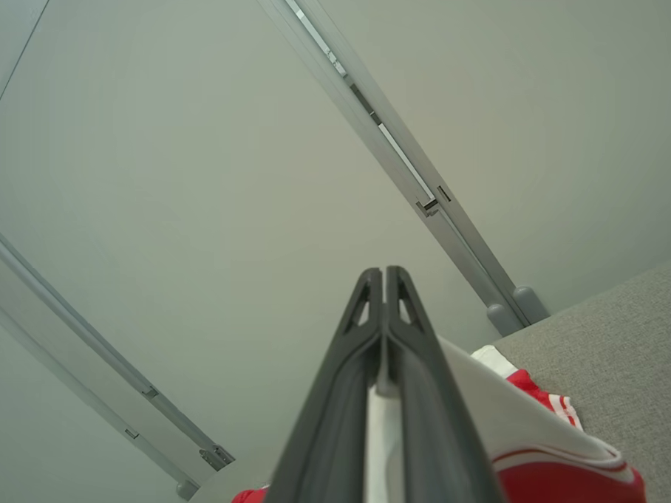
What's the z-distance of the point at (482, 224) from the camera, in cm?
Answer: Along the camera's viewing axis, the point at (482, 224) is 59.9 cm out.
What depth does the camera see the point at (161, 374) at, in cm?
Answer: The z-distance from the camera to the point at (161, 374) is 100.2 cm.
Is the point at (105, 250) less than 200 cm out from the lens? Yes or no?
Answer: yes
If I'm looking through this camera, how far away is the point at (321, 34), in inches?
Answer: The z-distance from the camera to the point at (321, 34) is 21.4 in.
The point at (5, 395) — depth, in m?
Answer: The point at (5, 395) is at a depth of 0.844 m.
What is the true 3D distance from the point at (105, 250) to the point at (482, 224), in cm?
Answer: As the crow flies, the point at (105, 250) to the point at (482, 224) is 79.5 cm.
